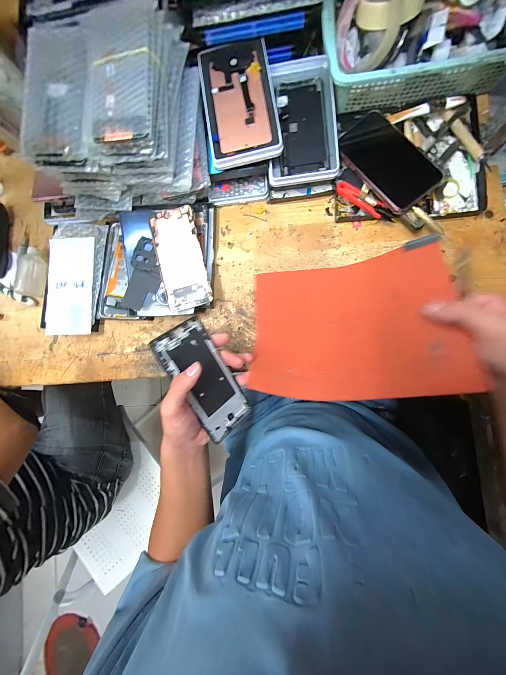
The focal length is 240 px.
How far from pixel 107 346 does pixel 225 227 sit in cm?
28.7

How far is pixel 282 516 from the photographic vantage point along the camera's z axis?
0.816ft

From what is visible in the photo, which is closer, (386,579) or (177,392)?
(386,579)

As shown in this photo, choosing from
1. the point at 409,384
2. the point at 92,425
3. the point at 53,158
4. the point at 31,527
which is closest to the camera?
the point at 409,384

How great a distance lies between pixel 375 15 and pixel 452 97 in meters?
0.147

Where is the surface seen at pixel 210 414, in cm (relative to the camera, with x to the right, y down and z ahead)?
(-5.6, 10.0, 30.8)

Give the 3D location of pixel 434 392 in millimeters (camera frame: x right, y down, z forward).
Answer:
(177, 53, 230)

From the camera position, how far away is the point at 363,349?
293mm

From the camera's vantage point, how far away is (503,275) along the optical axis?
0.329m

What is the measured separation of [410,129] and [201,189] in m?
0.324

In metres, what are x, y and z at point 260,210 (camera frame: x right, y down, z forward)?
(0.013, -0.208, 0.387)

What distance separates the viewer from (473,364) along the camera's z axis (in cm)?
21.7

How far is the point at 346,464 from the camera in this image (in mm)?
284

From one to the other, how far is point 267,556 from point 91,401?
541mm

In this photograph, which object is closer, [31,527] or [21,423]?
[21,423]

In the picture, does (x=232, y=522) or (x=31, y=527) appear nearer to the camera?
(x=232, y=522)

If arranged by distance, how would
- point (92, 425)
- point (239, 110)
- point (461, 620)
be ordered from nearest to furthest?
point (461, 620), point (239, 110), point (92, 425)

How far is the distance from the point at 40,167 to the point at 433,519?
0.579 meters

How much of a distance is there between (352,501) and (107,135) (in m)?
0.481

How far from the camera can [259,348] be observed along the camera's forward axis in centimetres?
35.0

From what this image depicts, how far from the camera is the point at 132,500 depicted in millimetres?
682

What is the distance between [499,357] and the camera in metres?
0.206

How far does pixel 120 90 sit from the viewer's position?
10.56 inches
